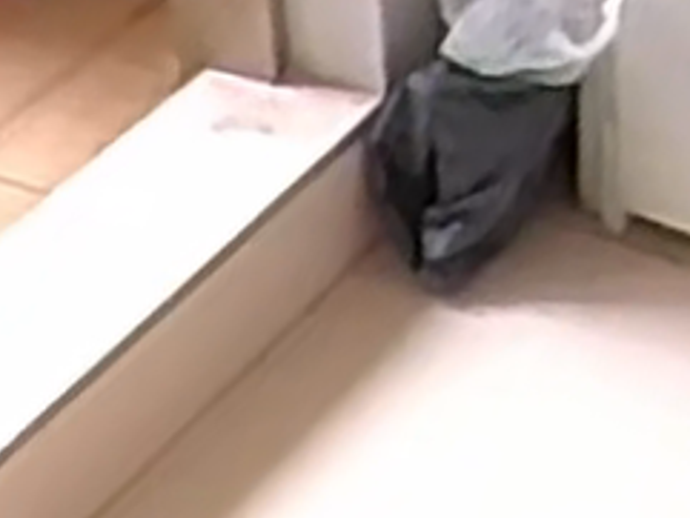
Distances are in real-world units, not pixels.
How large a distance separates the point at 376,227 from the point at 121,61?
22.9 cm

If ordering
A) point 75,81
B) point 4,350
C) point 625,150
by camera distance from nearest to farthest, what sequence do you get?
point 4,350 < point 625,150 < point 75,81

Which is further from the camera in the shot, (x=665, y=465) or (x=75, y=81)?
(x=75, y=81)

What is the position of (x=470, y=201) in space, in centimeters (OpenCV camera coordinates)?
(7.2, -3.3, 126.5)

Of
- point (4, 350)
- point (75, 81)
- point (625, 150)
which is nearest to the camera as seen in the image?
point (4, 350)

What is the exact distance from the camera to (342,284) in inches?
51.56

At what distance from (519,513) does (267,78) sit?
314 millimetres

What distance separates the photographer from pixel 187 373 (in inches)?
47.83

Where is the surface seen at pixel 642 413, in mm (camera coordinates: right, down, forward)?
(165, 86, 1226)

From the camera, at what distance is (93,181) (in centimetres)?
126.4

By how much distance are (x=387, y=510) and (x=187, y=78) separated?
1.063ft

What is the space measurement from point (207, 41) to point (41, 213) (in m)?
0.16

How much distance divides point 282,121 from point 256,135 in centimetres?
2.1

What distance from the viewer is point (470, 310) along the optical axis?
1.28 metres

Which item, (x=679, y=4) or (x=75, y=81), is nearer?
(x=679, y=4)

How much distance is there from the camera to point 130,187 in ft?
4.11

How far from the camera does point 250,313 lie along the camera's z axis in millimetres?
1256

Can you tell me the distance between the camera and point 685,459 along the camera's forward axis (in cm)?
119.9

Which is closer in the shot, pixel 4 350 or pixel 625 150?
pixel 4 350

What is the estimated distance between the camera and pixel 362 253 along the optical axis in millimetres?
1312

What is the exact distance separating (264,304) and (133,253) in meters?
0.10

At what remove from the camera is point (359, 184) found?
1.29 m

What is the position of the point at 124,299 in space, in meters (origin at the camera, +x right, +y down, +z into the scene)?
(-0.118, 0.021, 1.174)
